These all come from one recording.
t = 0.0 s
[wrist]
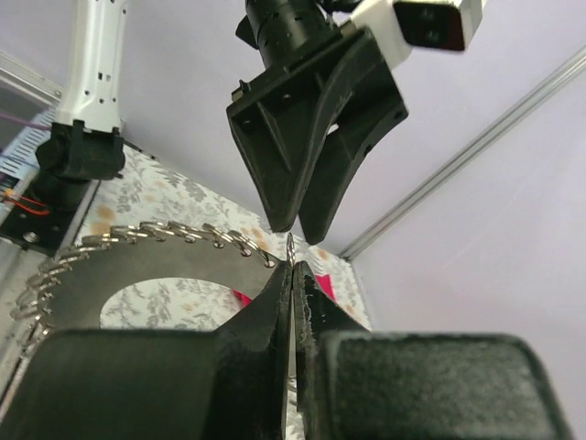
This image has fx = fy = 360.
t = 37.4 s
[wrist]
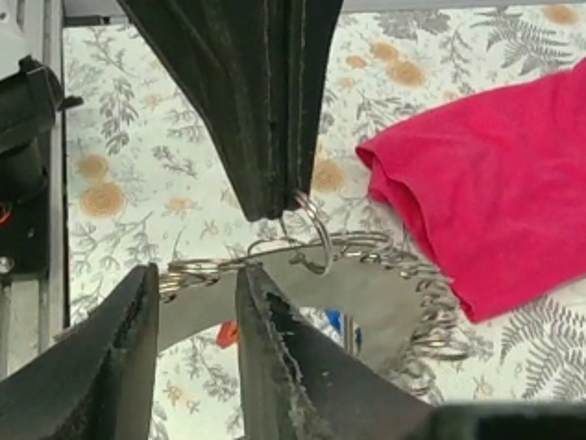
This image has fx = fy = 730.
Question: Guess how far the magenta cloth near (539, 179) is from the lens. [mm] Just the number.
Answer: 674

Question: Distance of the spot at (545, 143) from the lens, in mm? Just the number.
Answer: 713

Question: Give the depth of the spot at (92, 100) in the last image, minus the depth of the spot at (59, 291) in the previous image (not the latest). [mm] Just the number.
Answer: 547

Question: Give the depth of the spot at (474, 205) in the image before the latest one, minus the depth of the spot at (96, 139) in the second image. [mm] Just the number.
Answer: 219

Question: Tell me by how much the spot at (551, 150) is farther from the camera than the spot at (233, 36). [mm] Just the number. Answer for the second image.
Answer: 566

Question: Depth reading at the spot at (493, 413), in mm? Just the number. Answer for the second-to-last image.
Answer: 30

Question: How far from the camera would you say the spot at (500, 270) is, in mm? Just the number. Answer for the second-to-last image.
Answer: 767

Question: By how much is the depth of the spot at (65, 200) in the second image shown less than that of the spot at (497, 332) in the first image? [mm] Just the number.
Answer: 96

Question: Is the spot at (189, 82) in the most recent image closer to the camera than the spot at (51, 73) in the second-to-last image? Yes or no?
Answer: yes

